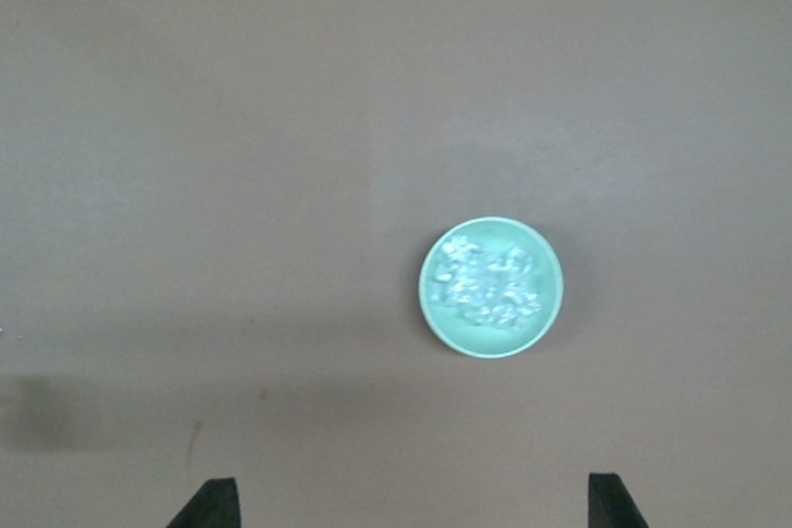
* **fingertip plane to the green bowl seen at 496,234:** 0.44m
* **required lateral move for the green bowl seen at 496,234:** Right
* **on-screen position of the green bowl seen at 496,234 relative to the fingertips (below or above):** Above
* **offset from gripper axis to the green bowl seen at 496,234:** Right by 0.06m; up by 0.05m
